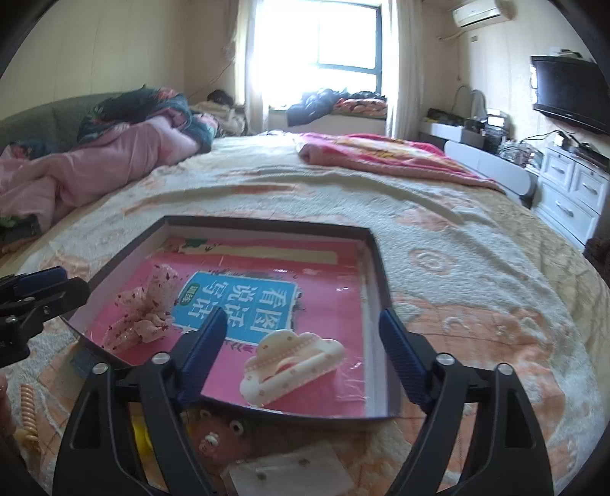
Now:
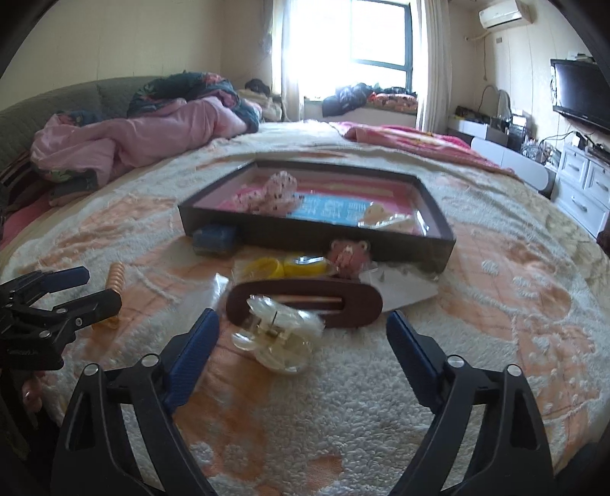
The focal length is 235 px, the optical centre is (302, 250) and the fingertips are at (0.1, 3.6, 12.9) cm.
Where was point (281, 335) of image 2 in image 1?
out of view
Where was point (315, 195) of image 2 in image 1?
[222, 276]
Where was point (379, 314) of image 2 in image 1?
out of view
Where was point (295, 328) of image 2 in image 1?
out of view
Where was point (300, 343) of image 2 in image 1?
out of view
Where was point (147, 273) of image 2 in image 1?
[46, 400]
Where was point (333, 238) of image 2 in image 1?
[202, 408]
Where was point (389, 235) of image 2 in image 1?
[284, 417]
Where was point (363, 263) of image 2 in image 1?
[235, 457]
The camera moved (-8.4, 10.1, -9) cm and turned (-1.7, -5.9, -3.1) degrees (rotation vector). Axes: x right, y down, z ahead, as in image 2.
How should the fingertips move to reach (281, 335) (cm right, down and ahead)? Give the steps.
In image 1: out of view, so can't triangulate
Estimated depth: about 11.3 cm
Right of the camera: about -1.1 cm
Down from the camera: about 4.3 cm
Offset = (right, down, depth) - fingertips = (-1.1, 4.3, 11.3) - (0.1, 3.6, 12.9) = (-1.2, 0.7, -1.6) cm
Between the fingers? yes
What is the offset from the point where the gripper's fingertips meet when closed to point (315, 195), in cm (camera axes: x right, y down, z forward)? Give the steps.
In image 1: (222, 276)
Lens distortion: small
With the camera's turn undone = (222, 276) rotated by (1.7, 5.9, 3.1) degrees = (247, 265)
Shift in y = 265 - 195 = 70 px
Pixels from centre = 265 - 250 = 15 px
Depth = (focal length * move down - pixels from centre * move ahead) / shift = (235 * 10.1 - 15 * (-9)) / 70 = (2373.5 - (-135)) / 70 = 2508.5 / 70 = 35.8 cm
Right of the camera = (x - centre x) * depth / focal length = (315 - 302) * 35.8 / 235 = 2.0 cm
Down from the camera = (y - centre y) * depth / focal length = (195 - 250) * 35.8 / 235 = -8.4 cm
Offset = (right, down, depth) - fingertips = (2.0, -8.4, 35.8) - (0.1, 3.6, 12.9) = (1.9, -12.0, 22.9) cm
Between the fingers? no
